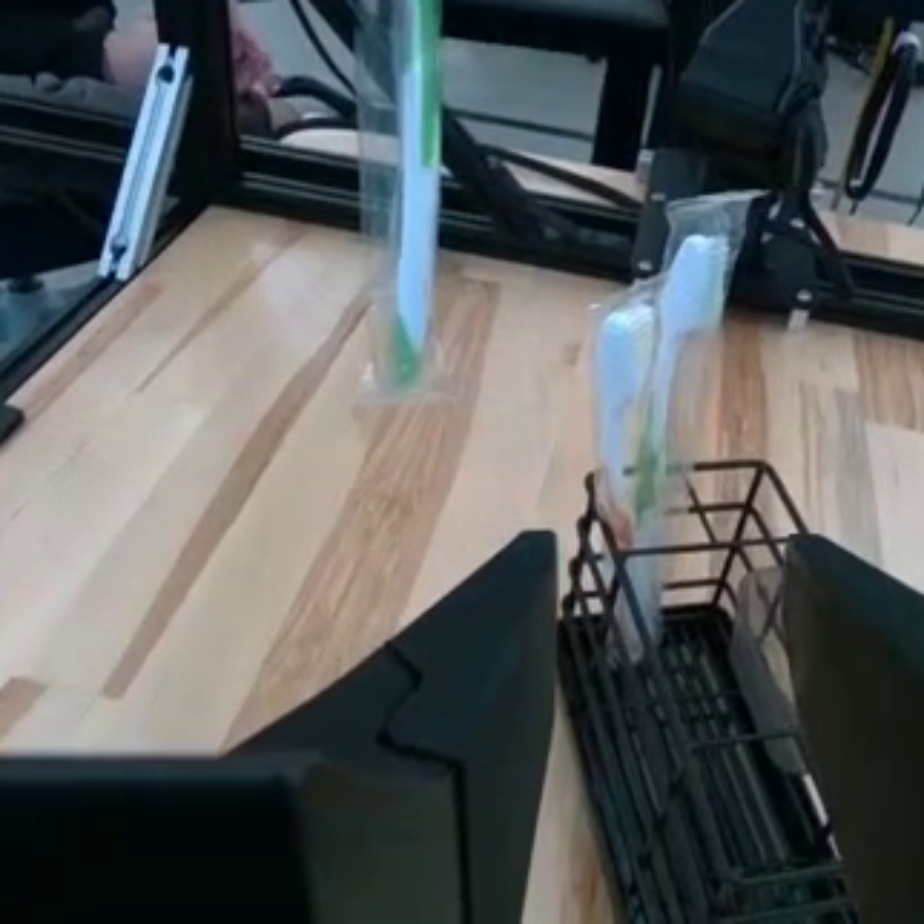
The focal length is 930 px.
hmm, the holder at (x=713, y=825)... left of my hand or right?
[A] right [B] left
A
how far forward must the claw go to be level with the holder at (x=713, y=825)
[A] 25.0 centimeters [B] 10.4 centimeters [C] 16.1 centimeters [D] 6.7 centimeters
C
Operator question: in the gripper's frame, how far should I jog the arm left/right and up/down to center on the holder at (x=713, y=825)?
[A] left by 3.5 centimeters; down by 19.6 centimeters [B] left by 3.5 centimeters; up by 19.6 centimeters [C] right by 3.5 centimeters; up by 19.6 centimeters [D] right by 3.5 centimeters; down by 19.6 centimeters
D
